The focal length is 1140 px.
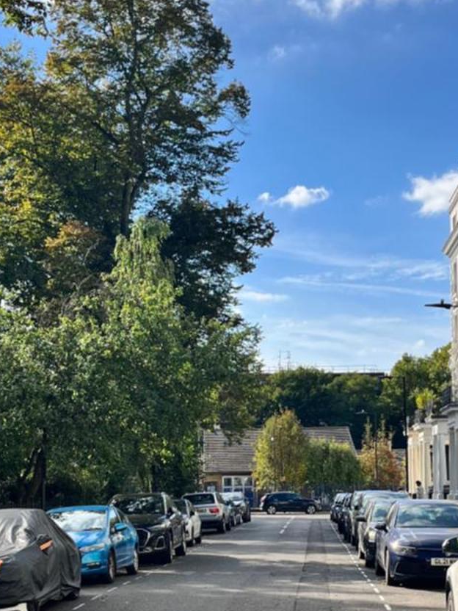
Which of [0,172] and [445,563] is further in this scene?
[0,172]

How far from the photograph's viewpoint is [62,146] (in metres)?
46.9

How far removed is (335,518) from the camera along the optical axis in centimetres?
5129

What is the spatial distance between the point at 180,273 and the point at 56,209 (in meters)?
5.72

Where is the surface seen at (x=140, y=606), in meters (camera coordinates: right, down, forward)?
(-1.36, 4.59, 17.08)

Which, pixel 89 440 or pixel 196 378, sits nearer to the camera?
pixel 89 440

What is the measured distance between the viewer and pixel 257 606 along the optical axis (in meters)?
16.9

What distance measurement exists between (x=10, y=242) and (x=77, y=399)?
1814cm

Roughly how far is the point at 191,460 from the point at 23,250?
13.4m

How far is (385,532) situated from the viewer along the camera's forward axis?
72.5ft

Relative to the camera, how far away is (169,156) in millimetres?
49232

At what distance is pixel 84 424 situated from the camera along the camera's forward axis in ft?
93.3

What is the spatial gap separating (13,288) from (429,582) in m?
29.9

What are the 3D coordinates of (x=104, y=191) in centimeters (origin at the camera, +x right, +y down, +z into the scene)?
(-511, -459, 4836)

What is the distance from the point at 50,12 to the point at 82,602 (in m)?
10.9

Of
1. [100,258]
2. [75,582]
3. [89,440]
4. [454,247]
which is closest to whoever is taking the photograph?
[75,582]

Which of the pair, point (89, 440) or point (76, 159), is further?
point (76, 159)

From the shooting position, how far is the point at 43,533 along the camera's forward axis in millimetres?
16947

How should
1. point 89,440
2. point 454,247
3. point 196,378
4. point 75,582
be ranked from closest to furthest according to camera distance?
point 75,582, point 89,440, point 196,378, point 454,247

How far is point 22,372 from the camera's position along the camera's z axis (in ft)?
94.1

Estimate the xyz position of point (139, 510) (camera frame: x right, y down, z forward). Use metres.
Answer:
(-2.30, 5.20, 28.85)

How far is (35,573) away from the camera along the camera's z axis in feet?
52.0

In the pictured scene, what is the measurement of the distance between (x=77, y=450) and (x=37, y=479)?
3.00 m
